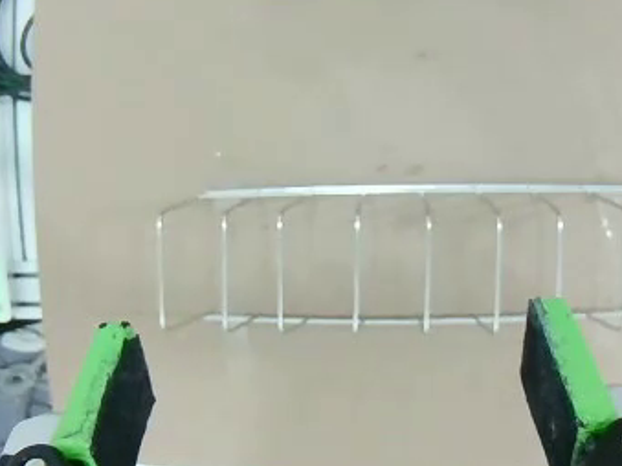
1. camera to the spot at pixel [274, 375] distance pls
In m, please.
~0.469 m
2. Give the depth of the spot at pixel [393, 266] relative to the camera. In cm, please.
~45.1 cm
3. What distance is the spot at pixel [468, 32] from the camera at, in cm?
~43.3 cm
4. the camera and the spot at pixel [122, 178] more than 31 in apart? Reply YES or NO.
NO
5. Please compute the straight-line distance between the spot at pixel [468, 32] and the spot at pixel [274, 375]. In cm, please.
~27.6 cm
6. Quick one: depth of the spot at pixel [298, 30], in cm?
~45.3 cm
